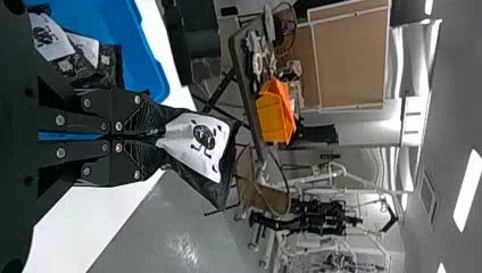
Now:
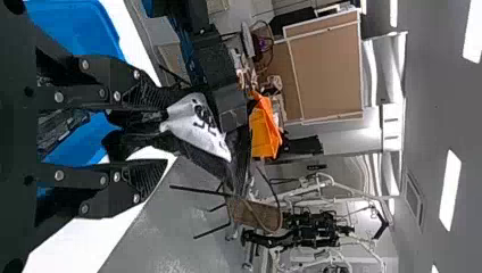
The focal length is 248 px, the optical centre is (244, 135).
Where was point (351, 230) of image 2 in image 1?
[360, 221]
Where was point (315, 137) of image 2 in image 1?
[332, 125]
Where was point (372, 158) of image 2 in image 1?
[389, 152]
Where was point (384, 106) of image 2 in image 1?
[408, 98]
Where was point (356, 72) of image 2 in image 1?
[381, 61]
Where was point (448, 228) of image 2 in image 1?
[461, 229]
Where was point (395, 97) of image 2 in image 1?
[420, 89]
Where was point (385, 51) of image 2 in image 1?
[416, 41]
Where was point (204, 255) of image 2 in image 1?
[212, 232]
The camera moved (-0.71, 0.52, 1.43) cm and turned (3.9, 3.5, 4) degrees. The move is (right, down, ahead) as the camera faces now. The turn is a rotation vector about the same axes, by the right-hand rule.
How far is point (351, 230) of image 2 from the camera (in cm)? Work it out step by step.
In image 1: (360, 221)
Lens distortion: small
With the camera's turn undone = (360, 221) rotated by (-3.9, -3.5, -4) degrees = (351, 230)
Disparity in x = 351 - 351 = 0 px, too small to triangulate
Estimated depth ≈ 276.7 cm
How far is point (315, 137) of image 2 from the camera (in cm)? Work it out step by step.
In image 1: (332, 125)
Lens distortion: small
With the camera's turn undone = (332, 125) rotated by (-3.9, -3.5, -4) degrees = (315, 136)
Disparity in y = 136 - 137 = -1 px, too small to triangulate
Estimated depth ≈ 528.9 cm
